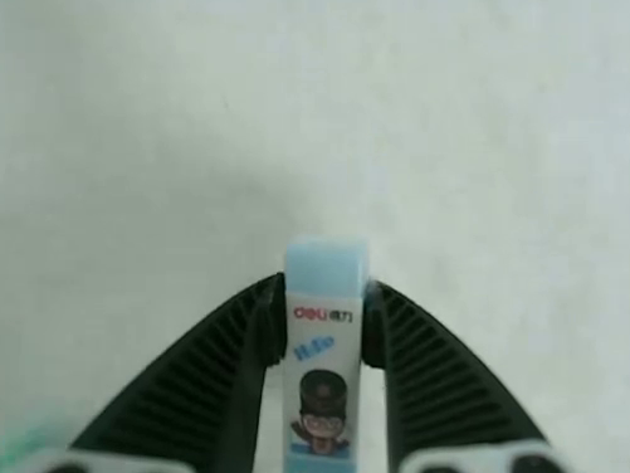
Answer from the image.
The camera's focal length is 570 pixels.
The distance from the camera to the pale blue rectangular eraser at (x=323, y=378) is 13.3 centimetres.
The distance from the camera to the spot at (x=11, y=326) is 19.3 centimetres.
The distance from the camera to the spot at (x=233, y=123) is 16.8 centimetres.
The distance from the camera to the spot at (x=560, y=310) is 16.8 centimetres.
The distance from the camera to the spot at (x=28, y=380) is 19.6 centimetres.
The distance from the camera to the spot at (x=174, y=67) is 16.6 centimetres.
